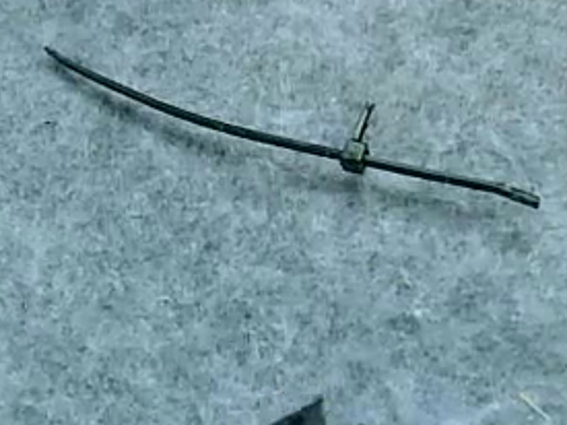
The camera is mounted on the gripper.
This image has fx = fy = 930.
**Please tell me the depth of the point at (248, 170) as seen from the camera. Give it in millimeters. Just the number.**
180

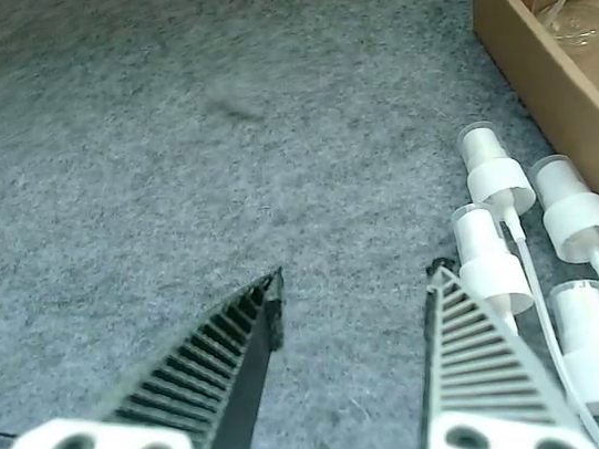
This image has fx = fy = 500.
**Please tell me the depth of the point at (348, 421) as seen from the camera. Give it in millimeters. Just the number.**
182

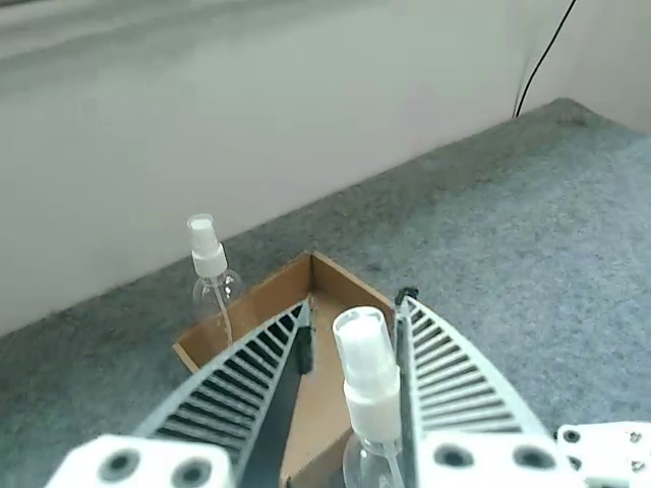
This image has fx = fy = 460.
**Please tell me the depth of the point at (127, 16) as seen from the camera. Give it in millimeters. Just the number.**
369

